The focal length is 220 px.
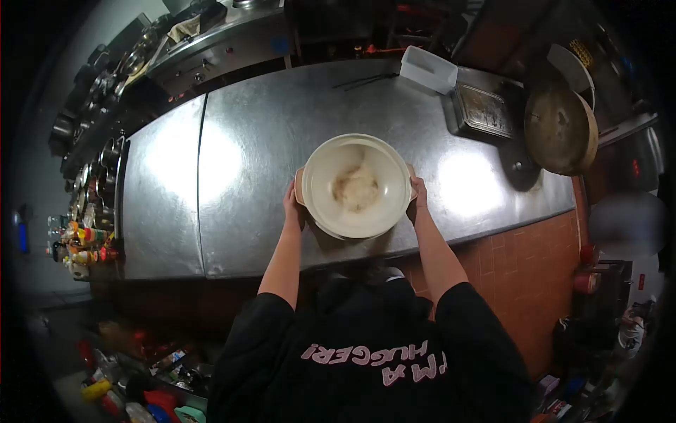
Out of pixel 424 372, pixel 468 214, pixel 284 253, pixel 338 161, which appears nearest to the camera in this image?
pixel 424 372

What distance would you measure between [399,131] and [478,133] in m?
0.335

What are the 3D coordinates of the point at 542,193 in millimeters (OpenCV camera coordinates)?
(926, -141, 669)

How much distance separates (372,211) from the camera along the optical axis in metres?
0.564

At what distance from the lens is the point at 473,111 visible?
2.070ft

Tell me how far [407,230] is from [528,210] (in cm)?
59.5

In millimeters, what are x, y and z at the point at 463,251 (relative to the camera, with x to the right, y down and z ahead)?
(1013, 231, 1586)

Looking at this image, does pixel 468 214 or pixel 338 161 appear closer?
pixel 338 161

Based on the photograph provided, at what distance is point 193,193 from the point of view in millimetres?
649

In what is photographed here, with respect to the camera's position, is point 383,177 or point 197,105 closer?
point 383,177

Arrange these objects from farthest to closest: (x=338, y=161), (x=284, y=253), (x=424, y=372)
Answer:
(x=338, y=161)
(x=284, y=253)
(x=424, y=372)

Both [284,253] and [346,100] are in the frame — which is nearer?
[284,253]

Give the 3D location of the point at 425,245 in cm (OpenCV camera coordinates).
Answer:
(19.6, 5.2, 47.9)

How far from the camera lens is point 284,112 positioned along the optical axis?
0.672m

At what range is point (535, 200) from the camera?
664mm

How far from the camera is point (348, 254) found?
63.1 centimetres

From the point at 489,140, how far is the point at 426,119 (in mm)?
285

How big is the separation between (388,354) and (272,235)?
0.475m

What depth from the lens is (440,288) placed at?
0.383 meters

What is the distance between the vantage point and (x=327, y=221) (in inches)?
21.33

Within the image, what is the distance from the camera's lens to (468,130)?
0.678 m

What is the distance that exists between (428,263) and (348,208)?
0.259m

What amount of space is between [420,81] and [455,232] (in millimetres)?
614
